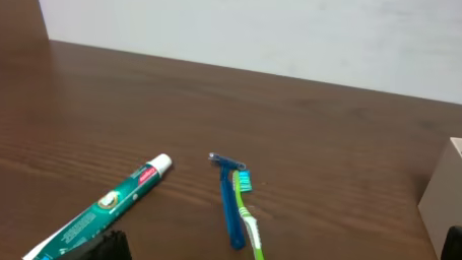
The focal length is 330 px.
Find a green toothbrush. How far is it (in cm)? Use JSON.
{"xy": [241, 175], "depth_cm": 35.9}
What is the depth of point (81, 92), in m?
0.495
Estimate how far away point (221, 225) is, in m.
0.310
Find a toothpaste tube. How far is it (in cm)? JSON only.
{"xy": [94, 219], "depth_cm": 28.2}
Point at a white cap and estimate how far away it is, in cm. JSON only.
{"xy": [161, 161], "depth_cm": 34.6}
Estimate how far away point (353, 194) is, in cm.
36.6
